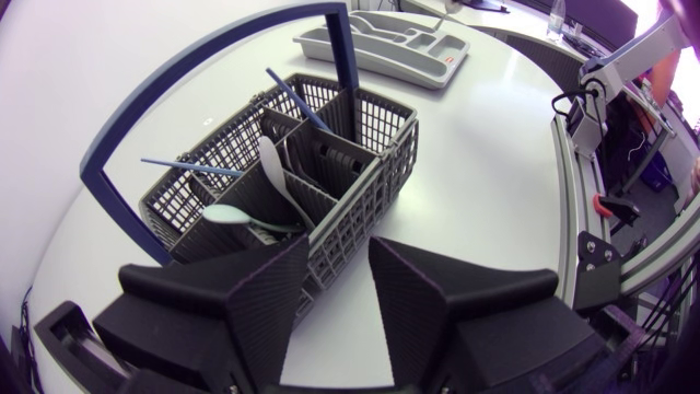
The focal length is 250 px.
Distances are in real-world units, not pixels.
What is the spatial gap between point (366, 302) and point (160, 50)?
0.726 m

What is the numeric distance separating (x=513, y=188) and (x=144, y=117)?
80.0 centimetres

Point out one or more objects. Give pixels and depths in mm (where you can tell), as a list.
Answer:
- pale green spoon-shaped utensil (232,215): 147 mm
- grey plastic mesh cutlery basket (366,203)
- white utensil (275,176): 174 mm

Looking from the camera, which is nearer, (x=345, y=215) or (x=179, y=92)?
(x=345, y=215)

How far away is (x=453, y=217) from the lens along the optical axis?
0.868 ft

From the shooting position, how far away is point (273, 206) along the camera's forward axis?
0.693 ft

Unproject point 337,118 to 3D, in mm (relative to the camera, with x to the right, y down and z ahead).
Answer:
(-2, -60, 243)

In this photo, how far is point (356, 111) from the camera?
0.819 feet

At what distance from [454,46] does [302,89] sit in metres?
0.502

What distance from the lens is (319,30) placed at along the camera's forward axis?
0.536 m

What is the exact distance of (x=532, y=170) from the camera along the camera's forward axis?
0.959 feet

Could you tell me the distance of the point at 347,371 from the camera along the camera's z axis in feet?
0.578

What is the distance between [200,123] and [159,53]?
306mm

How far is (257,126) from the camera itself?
0.251 meters

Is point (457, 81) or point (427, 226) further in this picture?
point (457, 81)

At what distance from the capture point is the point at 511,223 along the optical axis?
24.8 centimetres

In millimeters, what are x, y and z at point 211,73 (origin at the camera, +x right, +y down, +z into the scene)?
(-351, -287, 572)

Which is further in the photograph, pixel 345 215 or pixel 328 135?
pixel 328 135
